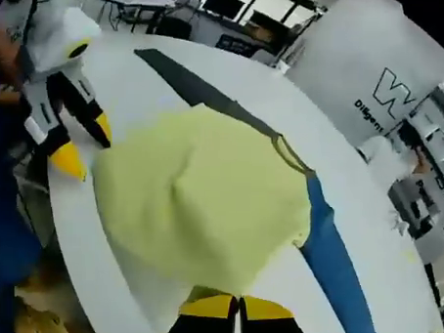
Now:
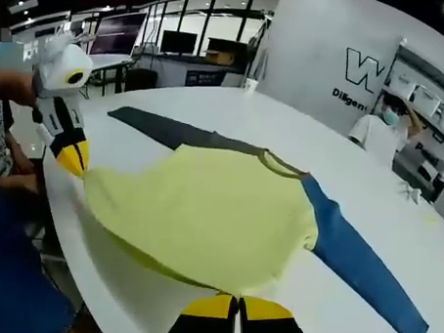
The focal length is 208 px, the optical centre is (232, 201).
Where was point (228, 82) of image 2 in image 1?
[258, 57]
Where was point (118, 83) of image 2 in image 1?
[151, 26]
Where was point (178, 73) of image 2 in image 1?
[213, 34]
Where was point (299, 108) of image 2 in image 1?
[318, 106]
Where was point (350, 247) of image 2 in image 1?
[333, 256]
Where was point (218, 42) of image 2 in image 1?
[262, 17]
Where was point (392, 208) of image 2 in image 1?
[379, 233]
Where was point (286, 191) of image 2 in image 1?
[289, 183]
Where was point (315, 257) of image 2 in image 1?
[300, 255]
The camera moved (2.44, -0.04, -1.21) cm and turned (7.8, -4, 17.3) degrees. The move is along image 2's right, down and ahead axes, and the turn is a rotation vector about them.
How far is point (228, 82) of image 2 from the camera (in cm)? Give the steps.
Match in image 1: (258, 57)
Lens distortion: too large to triangulate
Estimated depth ≈ 249.2 cm
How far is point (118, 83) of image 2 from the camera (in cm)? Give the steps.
Match in image 1: (151, 26)
Lens distortion: too large to triangulate
Estimated depth ≈ 85.0 cm
